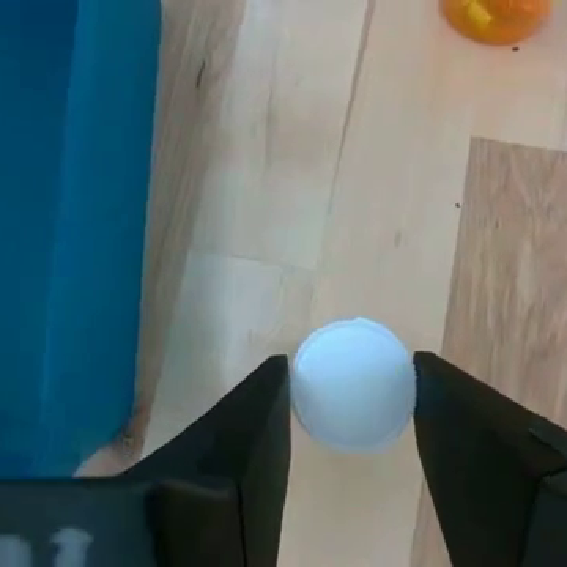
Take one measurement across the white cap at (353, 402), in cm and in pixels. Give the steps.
Real span ≈ 2.7 cm
Edges: (353, 318), (353, 452)
Apparent span = 452 - 318 = 134 px
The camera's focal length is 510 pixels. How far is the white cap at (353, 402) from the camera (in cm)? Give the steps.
Distance from the camera = focal length · real span / apparent span = 510 · 2.7 / 134 = 10.3 cm
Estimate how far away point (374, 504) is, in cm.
16.5
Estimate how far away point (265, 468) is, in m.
0.073
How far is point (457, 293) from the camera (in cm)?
17.3
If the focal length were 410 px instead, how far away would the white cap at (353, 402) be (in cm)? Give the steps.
Distance from the camera = focal length · real span / apparent span = 410 · 2.7 / 134 = 8.3 cm
